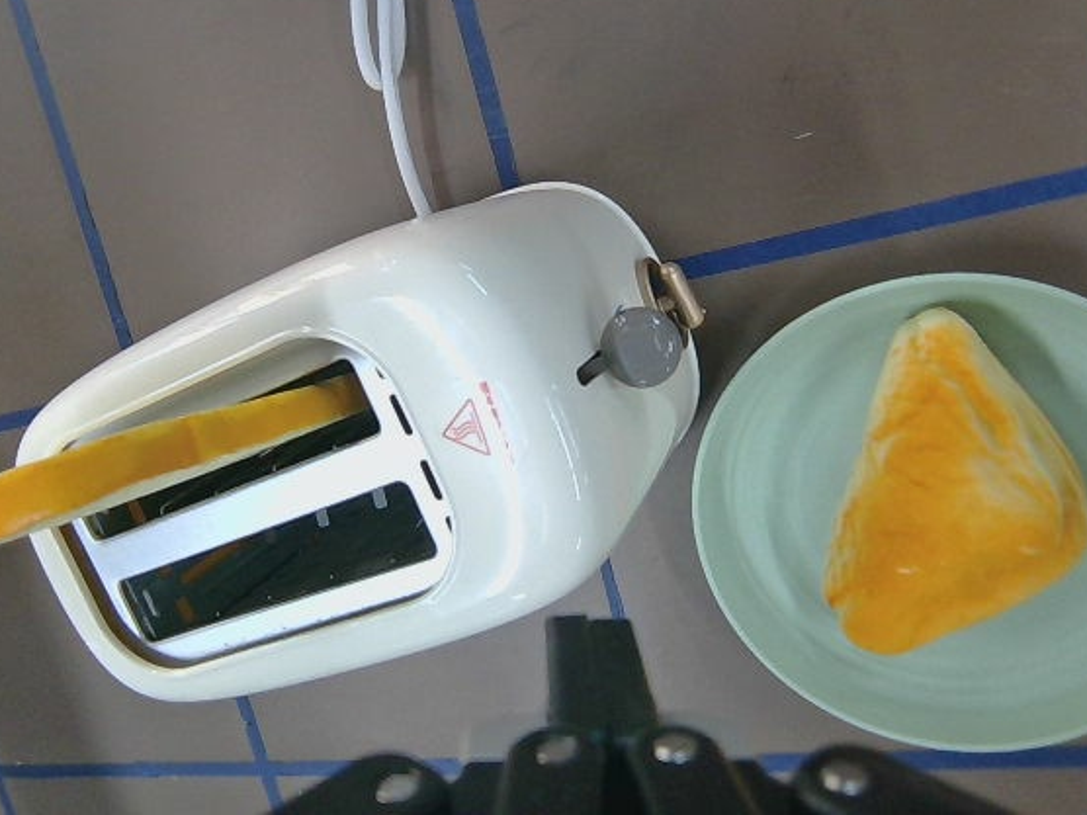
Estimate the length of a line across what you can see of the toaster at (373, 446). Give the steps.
Real size ≈ 12.6 cm
Edges: (300, 263), (451, 640)
Size in the image = √((451 − 300)² + (640 − 263)²) = 406 px
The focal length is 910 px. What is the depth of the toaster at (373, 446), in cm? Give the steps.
Distance from the camera = focal length × real size ÷ size in the image = 910 × 12.6 ÷ 406 = 28.2 cm
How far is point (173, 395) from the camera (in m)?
0.292
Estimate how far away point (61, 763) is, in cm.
61.3
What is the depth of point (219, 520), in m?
0.305
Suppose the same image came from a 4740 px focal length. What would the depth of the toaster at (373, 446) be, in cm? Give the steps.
Distance from the camera = focal length × real size ÷ size in the image = 4740 × 12.6 ÷ 406 = 147.1 cm
